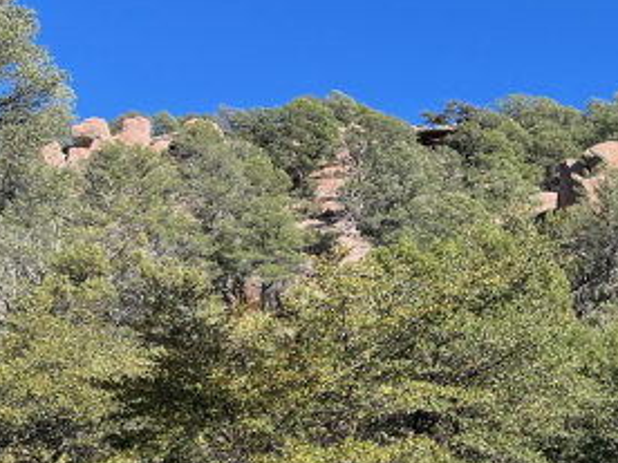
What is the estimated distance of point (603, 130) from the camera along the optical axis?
68179 mm

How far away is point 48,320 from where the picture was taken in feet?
49.2

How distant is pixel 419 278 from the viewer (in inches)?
396

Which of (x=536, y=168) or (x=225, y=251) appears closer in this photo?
(x=225, y=251)

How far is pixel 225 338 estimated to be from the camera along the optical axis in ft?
31.8

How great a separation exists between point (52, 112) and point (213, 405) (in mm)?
19706

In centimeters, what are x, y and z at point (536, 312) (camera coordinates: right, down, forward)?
(252, 89, 1141)

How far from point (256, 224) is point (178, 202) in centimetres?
345

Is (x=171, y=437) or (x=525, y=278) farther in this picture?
(x=525, y=278)

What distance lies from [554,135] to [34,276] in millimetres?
48165

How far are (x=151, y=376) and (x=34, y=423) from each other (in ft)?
14.0

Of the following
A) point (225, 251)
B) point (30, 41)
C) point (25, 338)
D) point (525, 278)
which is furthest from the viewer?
point (225, 251)

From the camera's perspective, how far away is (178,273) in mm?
13240

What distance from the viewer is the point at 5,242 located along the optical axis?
2581cm

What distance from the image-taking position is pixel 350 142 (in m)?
60.5

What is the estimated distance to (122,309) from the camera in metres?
19.2

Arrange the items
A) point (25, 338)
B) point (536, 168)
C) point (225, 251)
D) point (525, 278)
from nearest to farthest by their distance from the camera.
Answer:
point (525, 278) → point (25, 338) → point (225, 251) → point (536, 168)

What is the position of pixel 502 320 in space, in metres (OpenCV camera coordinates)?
(1.90, 0.88, 10.15)

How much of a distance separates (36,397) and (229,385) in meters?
4.92

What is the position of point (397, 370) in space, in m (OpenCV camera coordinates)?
(0.81, 1.26, 9.51)

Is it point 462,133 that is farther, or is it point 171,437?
point 462,133

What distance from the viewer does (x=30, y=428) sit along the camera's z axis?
45.0ft

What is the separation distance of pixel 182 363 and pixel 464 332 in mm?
2559
